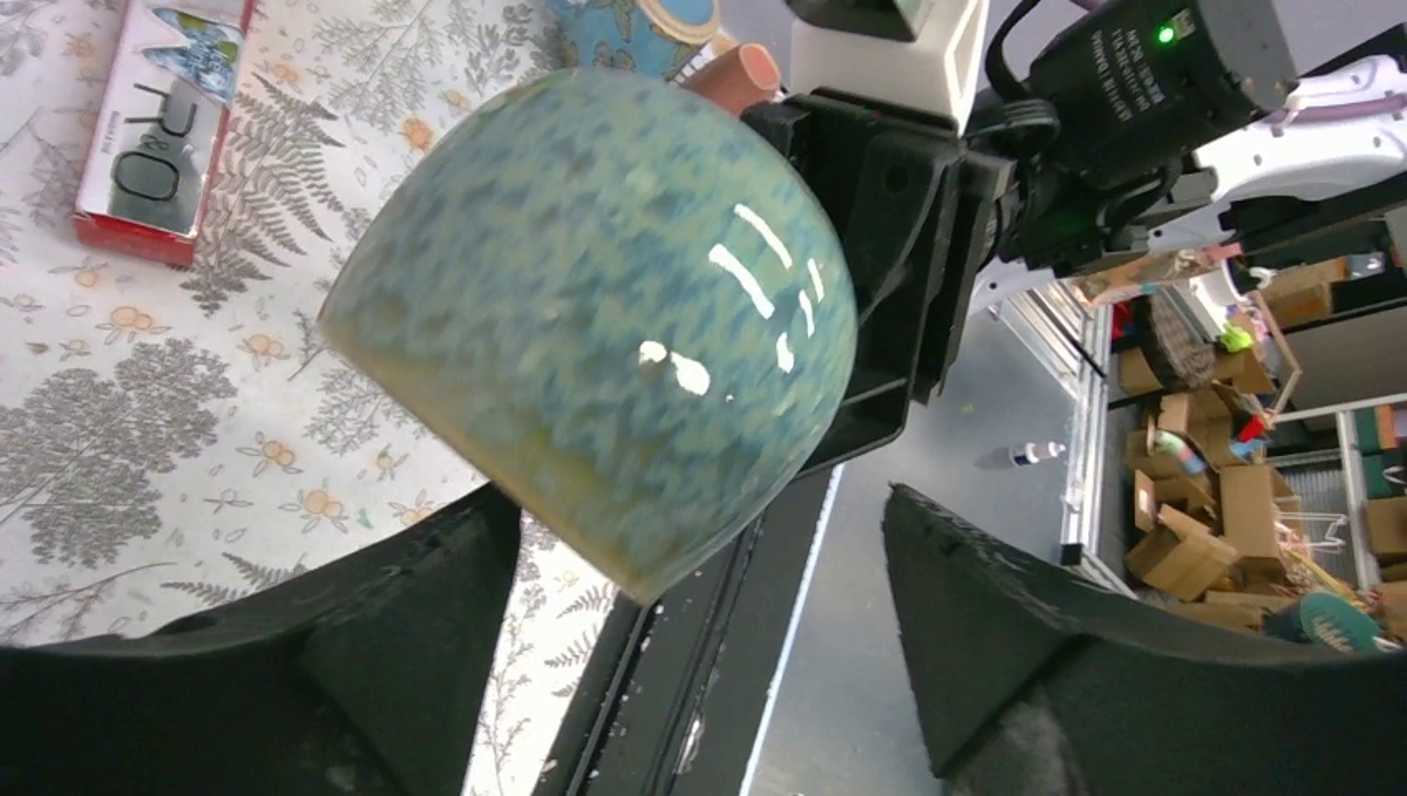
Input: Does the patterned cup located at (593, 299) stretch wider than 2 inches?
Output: yep
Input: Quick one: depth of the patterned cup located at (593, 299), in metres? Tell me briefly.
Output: Looking through the camera, the patterned cup located at (593, 299) is about 0.119 metres away.
